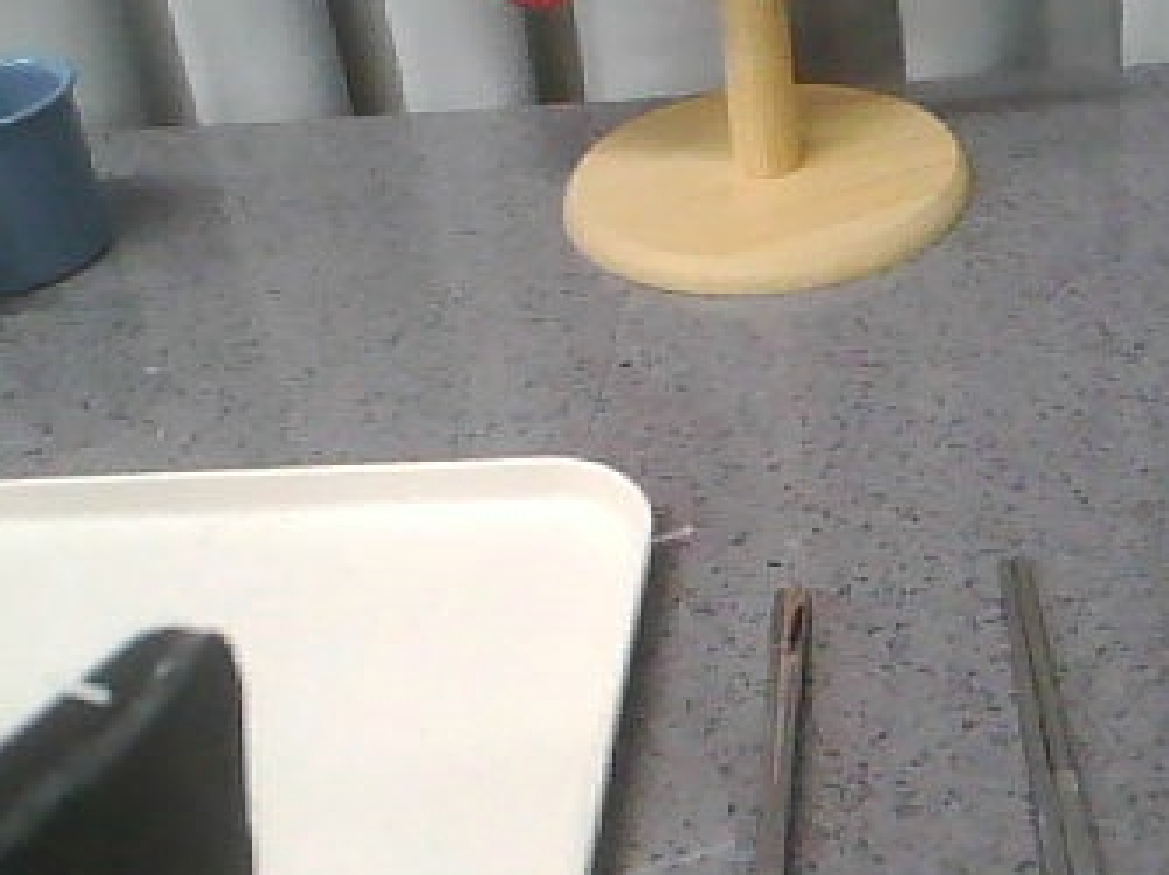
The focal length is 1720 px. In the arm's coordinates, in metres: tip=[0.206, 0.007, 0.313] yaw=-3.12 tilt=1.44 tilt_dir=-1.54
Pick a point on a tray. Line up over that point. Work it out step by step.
Tray: at (432, 621)
Spot straight below the gripper: below the picture
Offset right in the picture ~ -0.111 m
Offset up in the picture ~ 0.258 m
Picture right, in the arm's axes = (cos(yaw), sin(yaw)) = (cos(-3.12), sin(-3.12)) = (-1.000, -0.022)
Picture up, in the arm's axes = (-sin(yaw), cos(yaw)) = (0.022, -1.000)
Move = offset right * picture right + offset up * picture up = -0.111 * (-1.000, -0.022) + 0.258 * (0.022, -1.000) = (0.117, -0.256) m
New position = tip + move = (0.206, 0.007) + (0.117, -0.256) = (0.323, -0.249) m
Length of the move = sqrt(0.117**2 + (-0.256)**2) = 0.281 m
Lined up already (within 0.02 m)? 0.281 >= 0.02, so no
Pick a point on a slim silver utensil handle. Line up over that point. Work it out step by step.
Slim silver utensil handle: at (792, 607)
Spot straight below the gripper: below the picture
Offset right in the picture ~ -0.020 m
Offset up in the picture ~ 0.251 m
Picture right, in the arm's axes = (cos(yaw), sin(yaw)) = (cos(-3.12), sin(-3.12)) = (-1.000, -0.022)
Picture up, in the arm's axes = (-sin(yaw), cos(yaw)) = (0.022, -1.000)
Move = offset right * picture right + offset up * picture up = -0.020 * (-1.000, -0.022) + 0.251 * (0.022, -1.000) = (0.026, -0.251) m
New position = tip + move = (0.206, 0.007) + (0.026, -0.251) = (0.232, -0.244) m
Length of the move = sqrt(0.026**2 + (-0.251)**2) = 0.252 m
Lined up already (within 0.02 m)? 0.252 >= 0.02, so no
